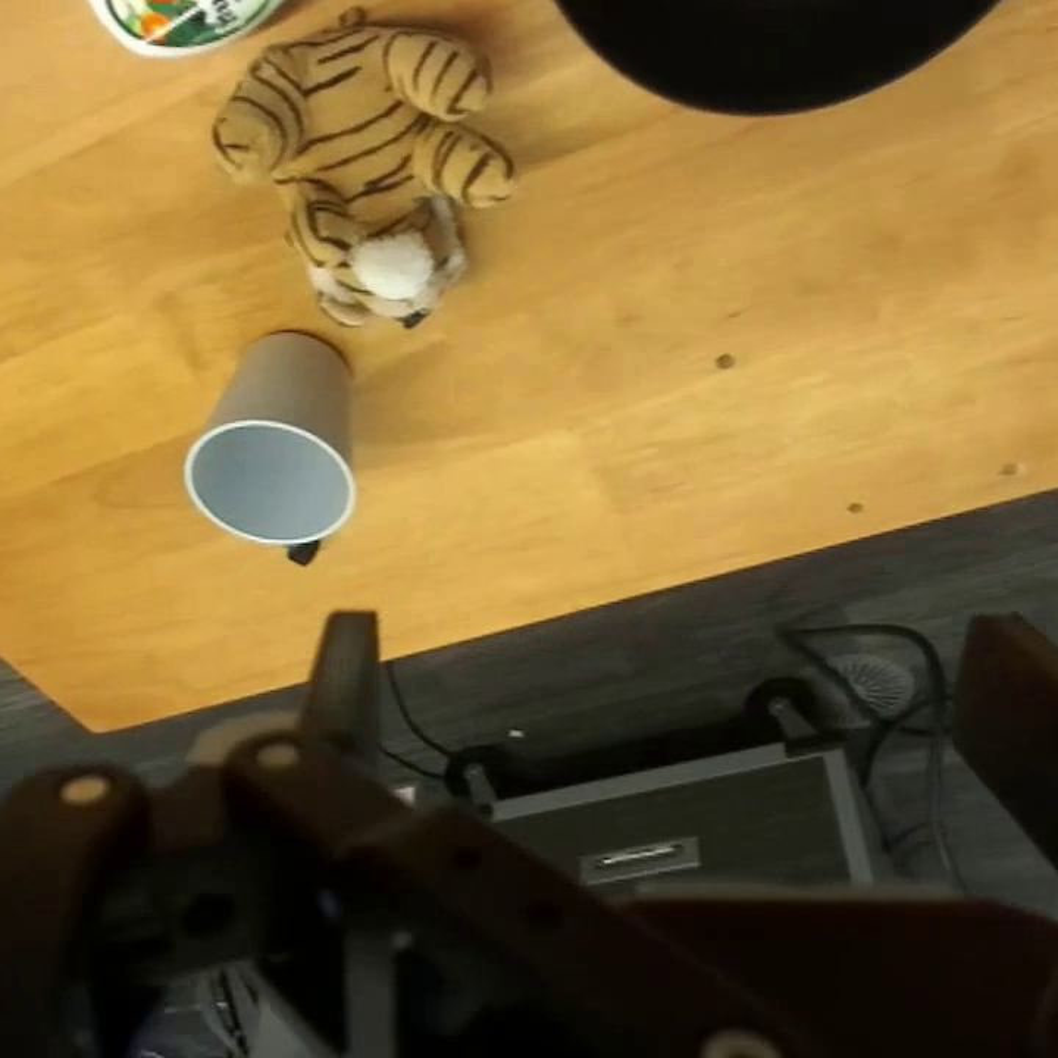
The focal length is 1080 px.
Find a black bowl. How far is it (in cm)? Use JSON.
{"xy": [742, 56], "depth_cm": 38.4}
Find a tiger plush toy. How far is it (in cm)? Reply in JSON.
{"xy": [337, 127], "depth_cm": 40.0}
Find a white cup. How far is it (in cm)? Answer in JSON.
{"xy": [265, 490], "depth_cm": 53.4}
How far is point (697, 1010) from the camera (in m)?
0.072
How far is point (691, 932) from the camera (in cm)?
8.9
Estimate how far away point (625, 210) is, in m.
0.479
